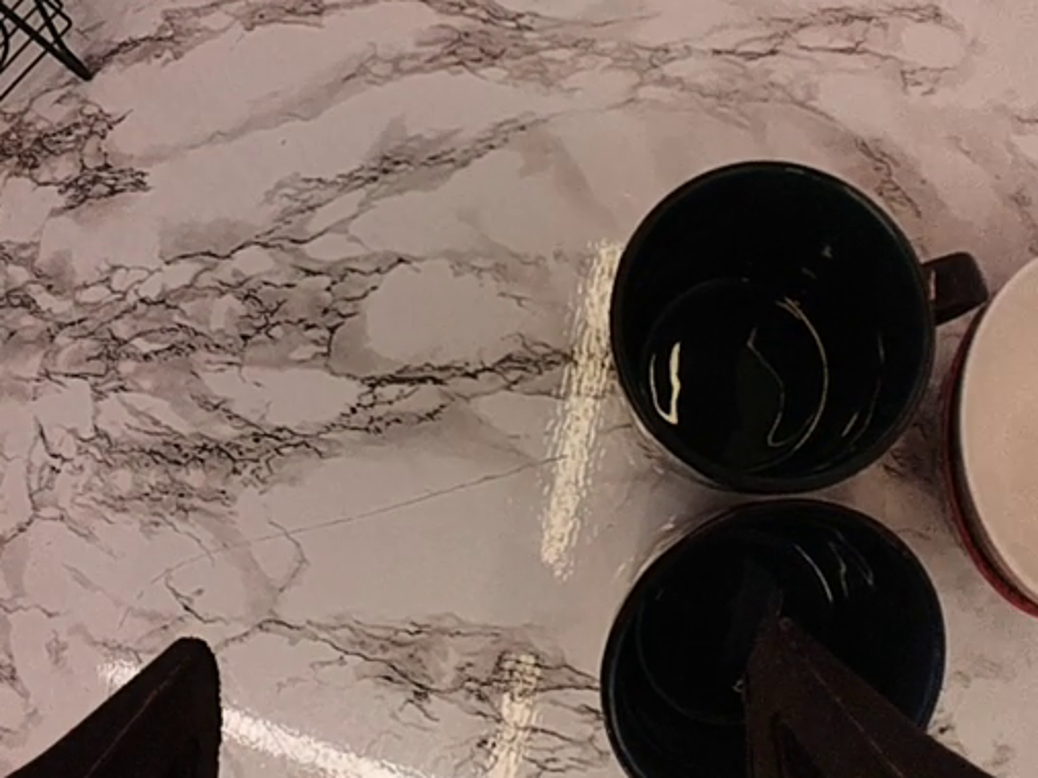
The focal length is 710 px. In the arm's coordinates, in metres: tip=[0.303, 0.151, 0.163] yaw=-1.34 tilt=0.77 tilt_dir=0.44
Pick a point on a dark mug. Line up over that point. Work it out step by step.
Dark mug: pixel (776, 308)
Where the gripper would land: (559, 588)
Offset right in the image ≈ 0.086 m
Offset up in the image ≈ 0.096 m
Image right, in the arm's axes = (cos(yaw), sin(yaw)) = (cos(-1.34), sin(-1.34)) = (0.229, -0.973)
Image up, in the arm's axes = (-sin(yaw), cos(yaw)) = (0.973, 0.229)
Move = offset right * image right + offset up * image up = 0.086 * (0.229, -0.973) + 0.096 * (0.973, 0.229) = (0.113, -0.062) m
Goal = tip + move = (0.303, 0.151) + (0.113, -0.062) = (0.416, 0.089) m
Length of the move = sqrt(0.113^2 + (-0.062)^2) = 0.129 m
Lined up to begin with (within 0.02 m)? 0.129 >= 0.02, so no
